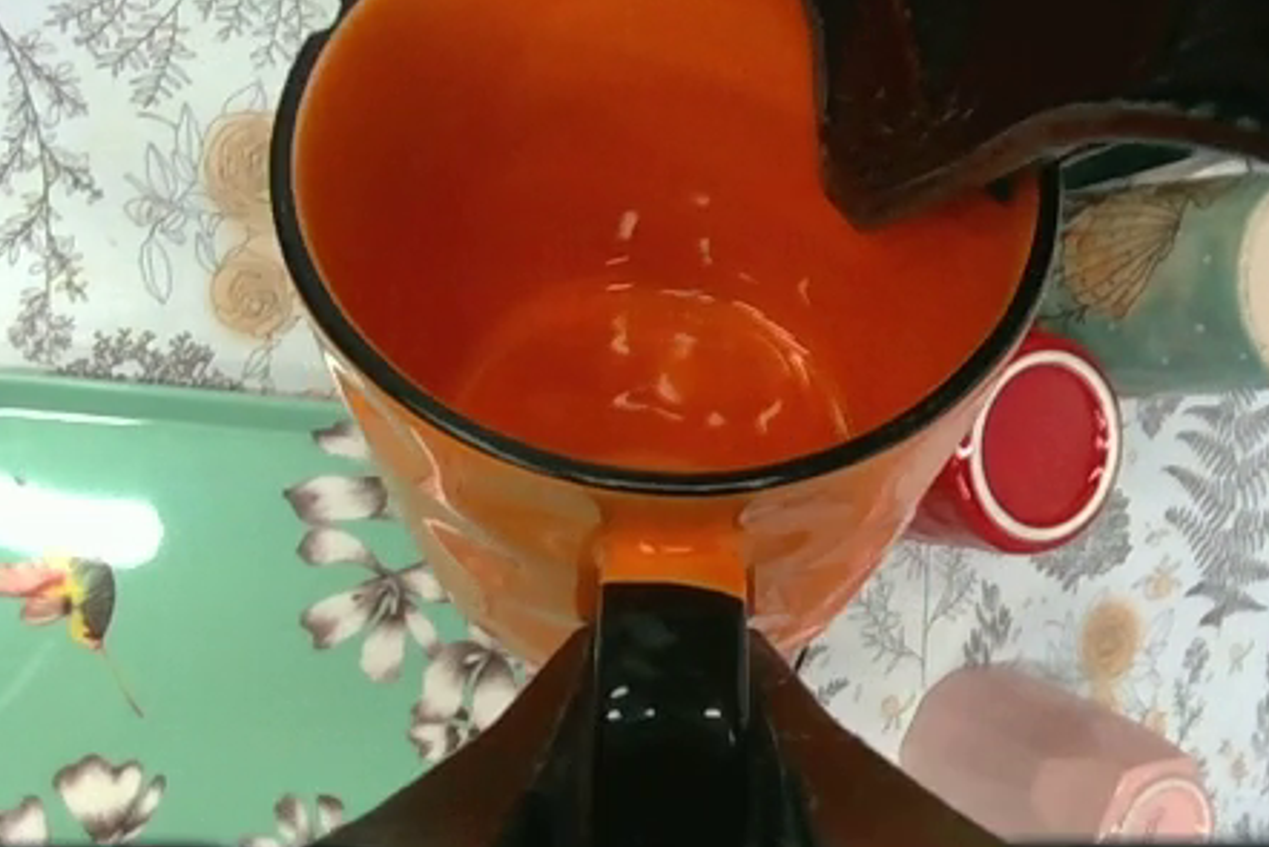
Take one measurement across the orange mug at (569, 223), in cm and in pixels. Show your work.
Actual size: about 9.1 cm
Edge pixels: (343, 10), (896, 532)
Size in the image = sqrt((896 - 343)^2 + (532 - 10)^2) = 760 px
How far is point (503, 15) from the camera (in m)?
0.15
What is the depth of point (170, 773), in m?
0.38
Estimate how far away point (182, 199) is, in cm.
36.4
